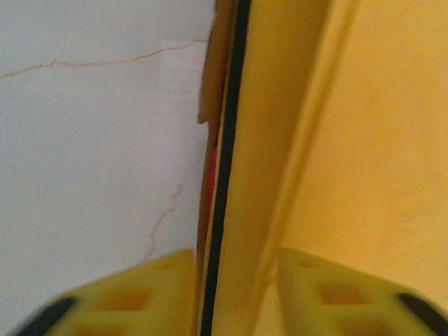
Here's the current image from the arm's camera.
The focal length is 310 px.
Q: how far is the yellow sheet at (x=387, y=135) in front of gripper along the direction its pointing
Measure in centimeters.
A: 4.6 centimeters
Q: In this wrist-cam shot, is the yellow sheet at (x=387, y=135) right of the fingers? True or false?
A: true
